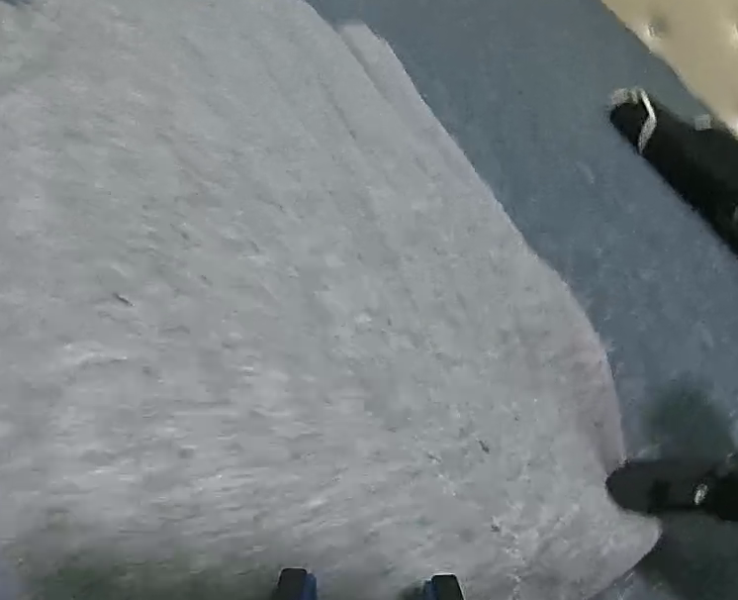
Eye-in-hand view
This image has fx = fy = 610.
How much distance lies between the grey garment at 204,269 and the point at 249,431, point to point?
I get 5.6 centimeters.
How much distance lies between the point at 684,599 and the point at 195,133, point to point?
I get 27.5 centimeters.
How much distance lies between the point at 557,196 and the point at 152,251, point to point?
I get 28.5 centimeters.
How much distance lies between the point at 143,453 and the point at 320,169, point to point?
I get 13.9 centimeters.
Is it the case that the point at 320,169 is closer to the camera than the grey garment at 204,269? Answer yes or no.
No
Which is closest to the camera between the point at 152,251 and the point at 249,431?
It looks like the point at 249,431 is nearer.
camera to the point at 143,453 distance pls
It's 13.0 centimeters away.
